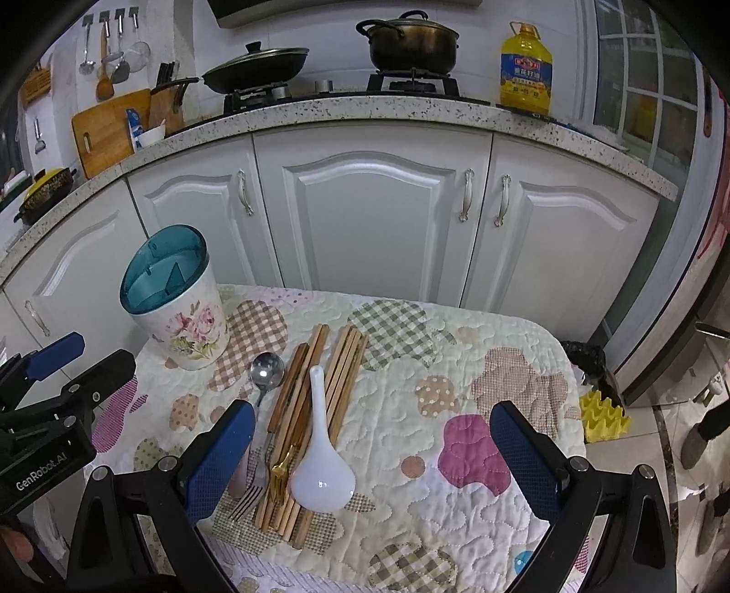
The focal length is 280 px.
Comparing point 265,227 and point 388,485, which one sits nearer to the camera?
point 388,485

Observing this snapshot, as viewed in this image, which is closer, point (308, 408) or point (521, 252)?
point (308, 408)

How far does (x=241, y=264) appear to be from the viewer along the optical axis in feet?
2.214

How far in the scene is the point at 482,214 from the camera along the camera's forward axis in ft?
1.586

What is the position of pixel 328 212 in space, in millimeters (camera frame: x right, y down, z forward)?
(-81, -228, 541)

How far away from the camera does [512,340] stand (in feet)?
1.053

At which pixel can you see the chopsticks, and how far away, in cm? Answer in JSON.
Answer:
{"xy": [335, 385], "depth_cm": 28.5}

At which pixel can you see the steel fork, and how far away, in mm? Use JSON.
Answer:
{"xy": [248, 494], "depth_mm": 204}

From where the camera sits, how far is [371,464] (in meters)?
0.229

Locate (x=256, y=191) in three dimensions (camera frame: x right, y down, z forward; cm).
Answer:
(-23.7, -28.1, 51.6)

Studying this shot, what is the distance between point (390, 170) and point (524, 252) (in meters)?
0.327

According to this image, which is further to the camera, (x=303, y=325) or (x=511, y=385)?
(x=303, y=325)

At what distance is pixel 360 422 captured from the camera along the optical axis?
260 millimetres

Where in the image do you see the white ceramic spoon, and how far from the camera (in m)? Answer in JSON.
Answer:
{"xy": [321, 475], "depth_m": 0.209}

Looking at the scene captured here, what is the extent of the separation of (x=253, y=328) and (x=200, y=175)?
1.438ft

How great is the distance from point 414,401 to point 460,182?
0.399 metres

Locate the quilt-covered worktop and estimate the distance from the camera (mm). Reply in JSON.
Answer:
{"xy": [456, 392], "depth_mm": 278}

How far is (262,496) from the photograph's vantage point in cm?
20.3

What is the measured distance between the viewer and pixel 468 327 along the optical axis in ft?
1.109

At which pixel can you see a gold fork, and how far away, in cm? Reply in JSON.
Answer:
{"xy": [279, 470], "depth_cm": 21.7}

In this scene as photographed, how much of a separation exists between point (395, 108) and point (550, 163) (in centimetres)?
29.4

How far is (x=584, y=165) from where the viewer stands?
347 mm
